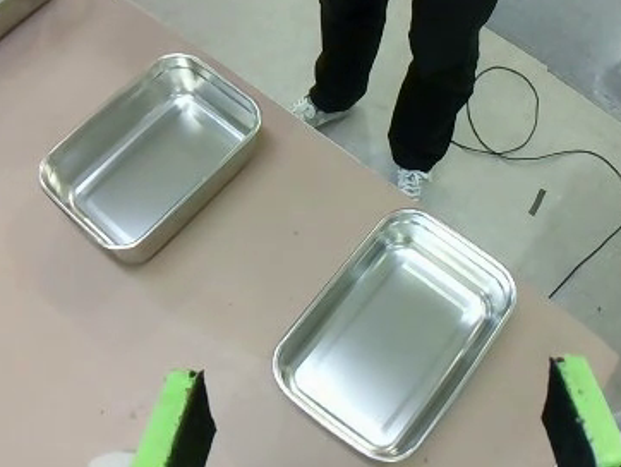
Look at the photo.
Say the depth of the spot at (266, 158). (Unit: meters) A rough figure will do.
0.58 meters
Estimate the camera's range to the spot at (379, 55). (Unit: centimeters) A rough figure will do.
177 centimeters
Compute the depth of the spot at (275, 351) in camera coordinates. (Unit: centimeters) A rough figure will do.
47 centimeters
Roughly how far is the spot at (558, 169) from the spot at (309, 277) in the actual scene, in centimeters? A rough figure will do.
133 centimeters
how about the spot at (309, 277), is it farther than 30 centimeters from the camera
Yep
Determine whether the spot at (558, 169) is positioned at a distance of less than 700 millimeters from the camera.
Nope
